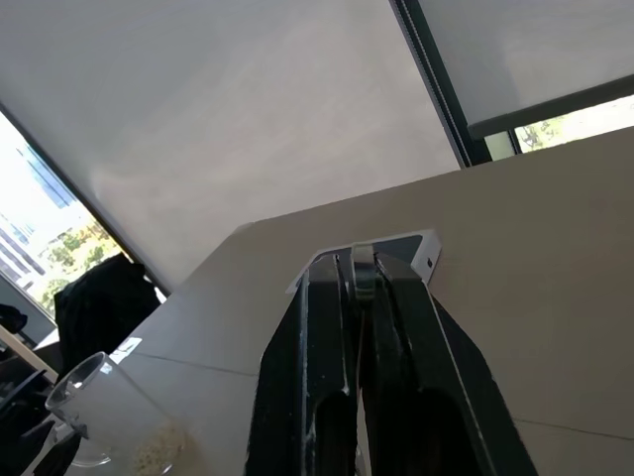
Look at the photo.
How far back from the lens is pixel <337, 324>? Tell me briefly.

Roughly 6.6 centimetres.

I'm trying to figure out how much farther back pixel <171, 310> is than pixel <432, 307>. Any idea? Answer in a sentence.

That's about 67.3 centimetres.

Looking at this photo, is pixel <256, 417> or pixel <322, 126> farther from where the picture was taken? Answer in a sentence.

Pixel <322, 126> sits farther back.

